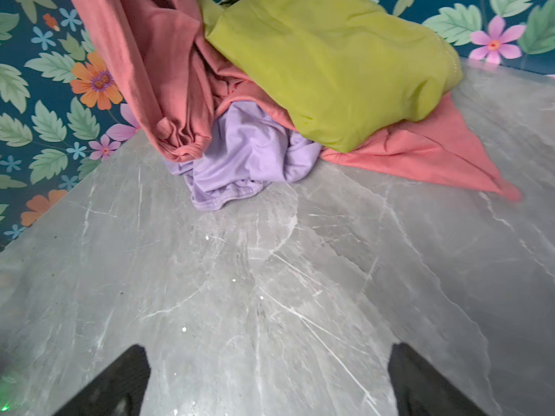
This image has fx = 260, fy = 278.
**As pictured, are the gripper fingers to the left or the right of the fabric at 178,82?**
right

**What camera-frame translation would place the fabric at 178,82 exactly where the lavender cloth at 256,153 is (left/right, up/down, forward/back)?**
8.9cm to the right, 7.1cm down, 2.8cm forward

